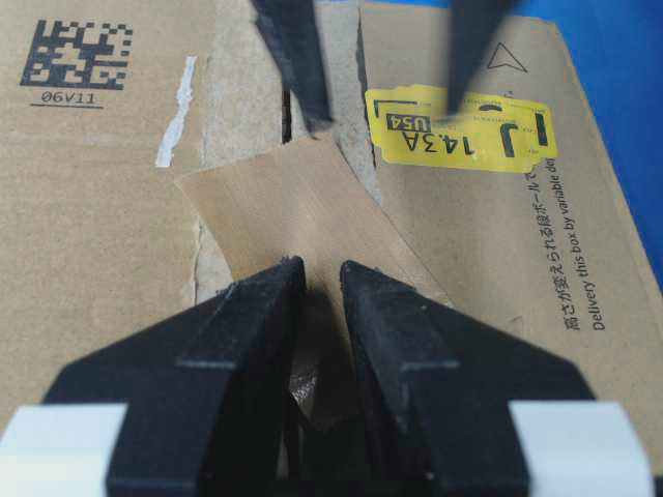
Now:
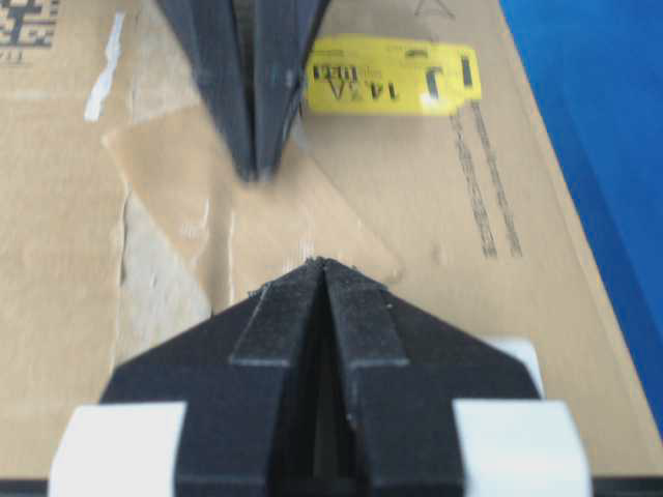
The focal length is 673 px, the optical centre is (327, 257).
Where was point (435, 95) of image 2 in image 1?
[510, 152]
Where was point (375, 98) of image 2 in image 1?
[449, 152]
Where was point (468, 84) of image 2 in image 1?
[543, 142]
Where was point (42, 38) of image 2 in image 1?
[114, 80]
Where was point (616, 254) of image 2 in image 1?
out of view
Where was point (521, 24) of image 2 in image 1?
hidden
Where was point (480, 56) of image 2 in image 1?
[554, 114]
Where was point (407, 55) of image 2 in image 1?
[481, 109]
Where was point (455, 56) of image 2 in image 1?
[529, 113]
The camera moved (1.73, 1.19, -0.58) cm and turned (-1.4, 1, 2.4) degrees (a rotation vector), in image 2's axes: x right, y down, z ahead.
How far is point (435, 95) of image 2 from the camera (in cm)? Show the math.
In image 1: (510, 152)
Lens distortion: small
Without the rotation = (510, 152) rotated by (1.4, -1, -2.4) degrees = (493, 128)
Shift in x = 493 - 435 = 58 px
Pixels from centre = 493 - 327 = 166 px
Depth = (focal length * move right - pixels from centre * move ahead) / shift = (673 * 1.73 - 166 * (-0.58)) / 58 = (1164.29 - (-96.28)) / 58 = 1260.57 / 58 = 21.7 cm
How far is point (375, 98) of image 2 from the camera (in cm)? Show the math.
In image 1: (449, 152)
Lens distortion: small
Without the rotation = (449, 152) rotated by (1.4, -1, -2.4) degrees = (433, 131)
Shift in x = 433 - 375 = 58 px
Pixels from centre = 433 - 327 = 106 px
Depth = (focal length * move right - pixels from centre * move ahead) / shift = (673 * 1.73 - 106 * (-0.58)) / 58 = (1164.29 - (-61.48)) / 58 = 1225.77 / 58 = 21.1 cm
